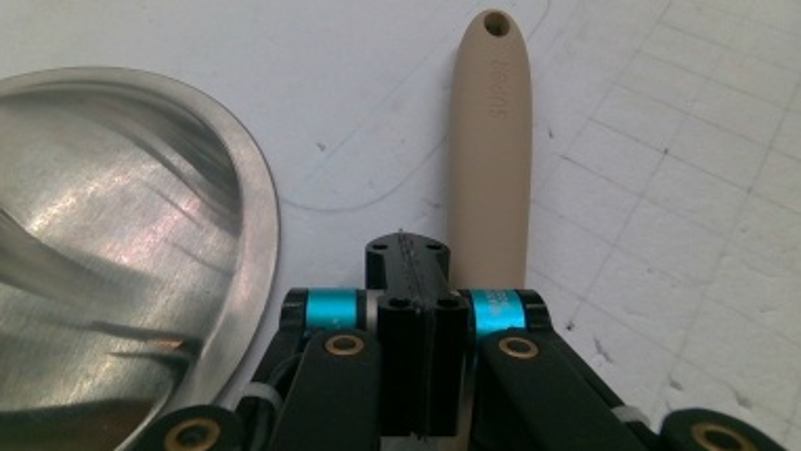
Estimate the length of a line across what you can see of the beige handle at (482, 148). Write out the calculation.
True size ≈ 2.2 cm
Opposite edges: (449, 148), (529, 150)
Size in pixels = √((529 − 449)² + (150 − 148)²) = 80 px
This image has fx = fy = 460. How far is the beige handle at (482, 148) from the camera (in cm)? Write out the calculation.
Depth = focal length × true size ÷ size in pixels = 460 × 2.2 ÷ 80 = 12.7 cm
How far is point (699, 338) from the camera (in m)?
0.109
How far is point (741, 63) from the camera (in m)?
0.154
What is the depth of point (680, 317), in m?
0.111
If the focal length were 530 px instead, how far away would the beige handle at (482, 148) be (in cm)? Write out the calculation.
Depth = focal length × true size ÷ size in pixels = 530 × 2.2 ÷ 80 = 14.6 cm
